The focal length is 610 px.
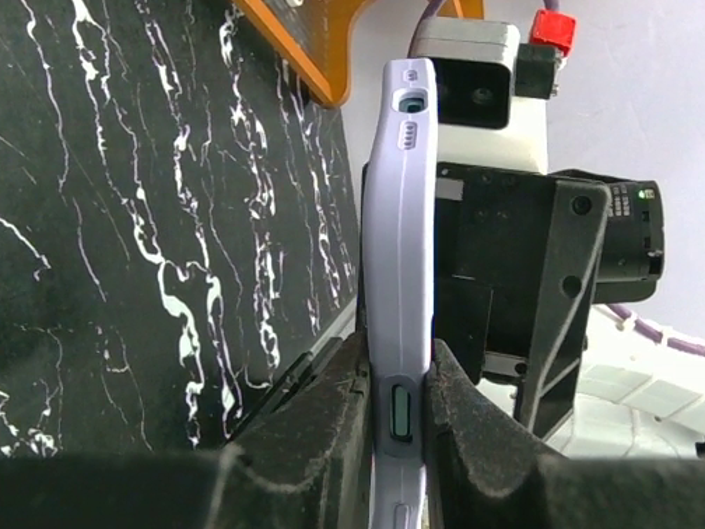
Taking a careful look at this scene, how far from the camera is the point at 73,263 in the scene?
0.997 ft

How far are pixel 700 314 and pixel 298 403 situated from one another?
71.9 cm

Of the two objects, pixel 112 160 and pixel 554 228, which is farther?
pixel 112 160

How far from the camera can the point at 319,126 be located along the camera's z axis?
63.0 cm

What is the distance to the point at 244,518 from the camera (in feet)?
0.135

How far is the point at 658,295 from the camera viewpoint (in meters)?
0.687

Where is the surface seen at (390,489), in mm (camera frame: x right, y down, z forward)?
(8, 45, 120)

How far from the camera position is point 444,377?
0.111 m

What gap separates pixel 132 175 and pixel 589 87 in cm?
50.3

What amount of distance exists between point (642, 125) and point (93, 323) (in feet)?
1.908

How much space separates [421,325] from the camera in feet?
0.356

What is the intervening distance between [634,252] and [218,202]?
275mm

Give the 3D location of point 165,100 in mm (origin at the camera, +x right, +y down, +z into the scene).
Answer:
(-113, -100, 383)

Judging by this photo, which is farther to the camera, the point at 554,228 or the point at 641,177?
the point at 641,177

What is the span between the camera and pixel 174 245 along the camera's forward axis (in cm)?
38.3

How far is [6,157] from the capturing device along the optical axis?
27.2 centimetres

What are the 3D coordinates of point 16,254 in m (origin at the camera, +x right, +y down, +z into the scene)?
(-0.144, -0.004, 0.273)

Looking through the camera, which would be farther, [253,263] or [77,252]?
[253,263]

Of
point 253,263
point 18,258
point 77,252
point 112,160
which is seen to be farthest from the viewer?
point 253,263

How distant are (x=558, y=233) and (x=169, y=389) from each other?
0.246 m

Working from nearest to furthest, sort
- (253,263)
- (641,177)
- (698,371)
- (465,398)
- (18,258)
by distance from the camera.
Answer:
(465,398) < (18,258) < (698,371) < (253,263) < (641,177)

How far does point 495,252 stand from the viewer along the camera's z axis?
0.258 metres

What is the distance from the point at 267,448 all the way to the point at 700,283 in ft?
2.371
